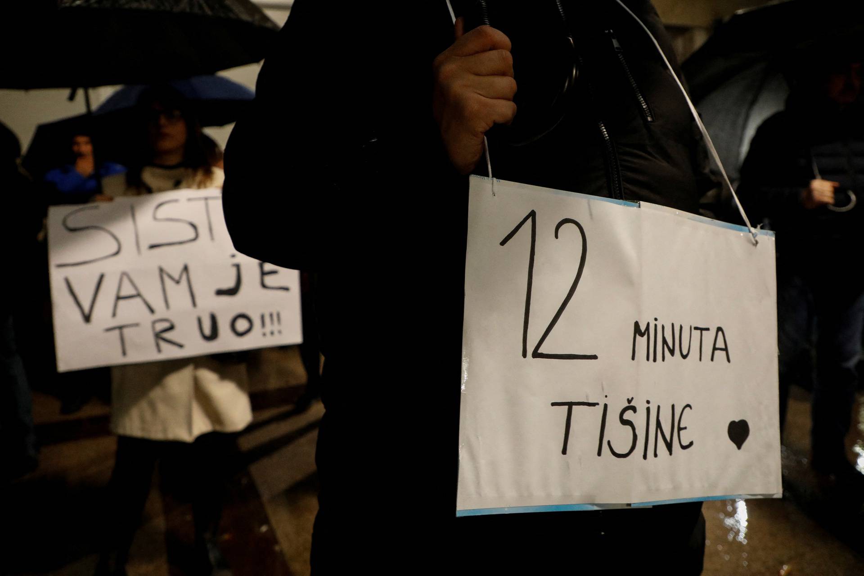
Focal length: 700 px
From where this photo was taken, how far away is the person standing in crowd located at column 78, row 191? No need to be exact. 131 in.
